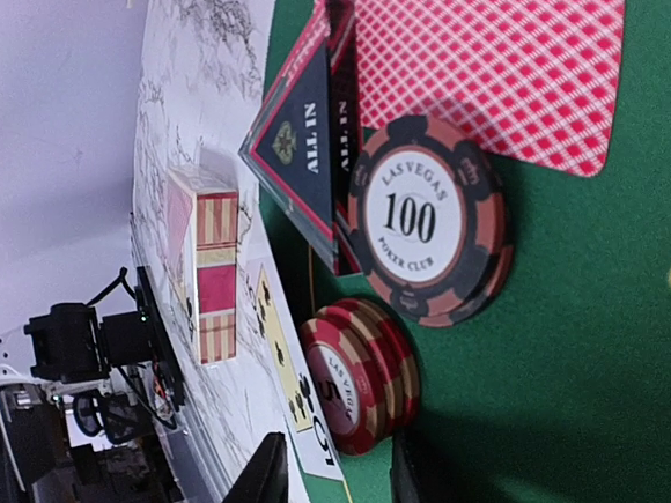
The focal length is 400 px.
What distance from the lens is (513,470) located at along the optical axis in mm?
68

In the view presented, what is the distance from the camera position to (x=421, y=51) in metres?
0.075

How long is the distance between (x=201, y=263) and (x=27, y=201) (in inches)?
19.38

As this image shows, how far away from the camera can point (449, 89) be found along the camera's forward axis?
0.071m

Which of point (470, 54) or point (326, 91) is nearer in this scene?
point (470, 54)

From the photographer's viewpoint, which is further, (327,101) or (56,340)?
(56,340)

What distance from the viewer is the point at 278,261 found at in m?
0.142

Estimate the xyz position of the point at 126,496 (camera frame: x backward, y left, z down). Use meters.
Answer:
(-2.517, 1.699, 2.000)

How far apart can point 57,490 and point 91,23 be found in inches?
166.75

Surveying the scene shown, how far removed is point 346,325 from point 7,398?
3.423ft

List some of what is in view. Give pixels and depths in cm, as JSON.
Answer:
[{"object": "black triangular marker", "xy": [305, 146], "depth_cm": 10.4}, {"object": "red-backed card", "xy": [495, 53], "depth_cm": 6.1}]

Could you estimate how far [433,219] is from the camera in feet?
0.234

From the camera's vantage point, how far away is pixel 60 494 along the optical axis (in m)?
2.700

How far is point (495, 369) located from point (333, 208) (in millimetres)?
53

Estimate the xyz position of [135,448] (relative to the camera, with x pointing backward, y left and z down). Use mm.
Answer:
(-2626, 1578, 1559)

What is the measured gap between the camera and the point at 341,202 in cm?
9.7

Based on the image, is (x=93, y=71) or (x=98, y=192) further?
(x=98, y=192)

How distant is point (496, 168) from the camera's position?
0.066 meters
